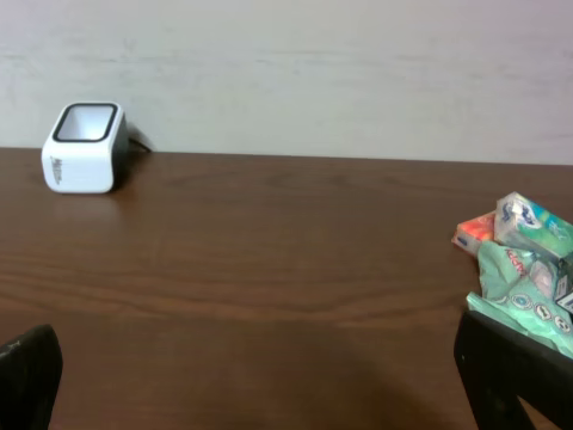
1. How far is the white barcode scanner beyond where the jaws currently end, along the gripper axis? Use a full sentence.
Measured along the approach axis, the fingertips are short of the white barcode scanner by 38.4cm.
2. What is the distance that the fingertips are from the teal packet at (519,276)? Use a full sentence.
Right now, the teal packet at (519,276) is 31.2cm from the gripper tips.
3. How big is the sideways gap from the hand to the white barcode scanner, and which way? Use a full sentence.
The off-center distance of the white barcode scanner from the gripper centerline is 20.3cm left.
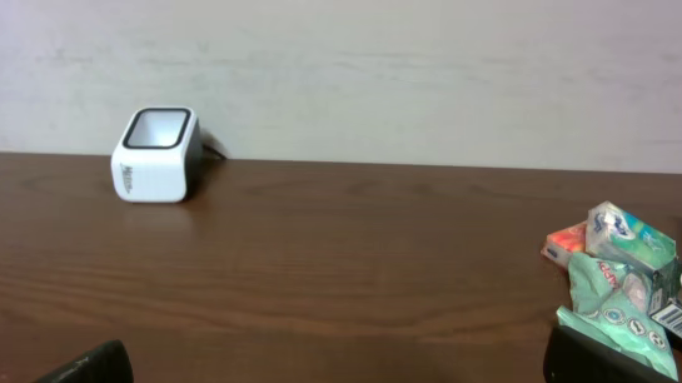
4. How far is the white barcode scanner beyond where the jaws currently end, along the gripper axis? Use a full sentence.
Measured along the approach axis, the fingertips are short of the white barcode scanner by 38.4cm.
5. What is the distance that the fingertips are from the black-and-white barcode label? Use a full sentence.
Right now, the black-and-white barcode label is 30.6cm from the gripper tips.
6. How big is the sideways gap from the hand to the teal packet at (612,289), and which way? Use a full sentence.
The off-center distance of the teal packet at (612,289) from the gripper centerline is 22.0cm right.
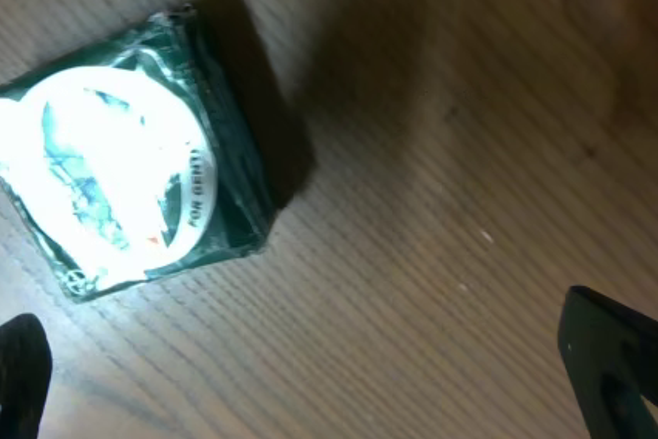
7. How far is the teal packet beyond where the jaws currently end, along the gripper axis? Use a full sentence.
Measured along the approach axis, the fingertips are short of the teal packet by 3.5cm.
8. How big is the sideways gap from the hand to the teal packet, and which way? Use a full sentence.
The off-center distance of the teal packet from the gripper centerline is 4.0cm left.
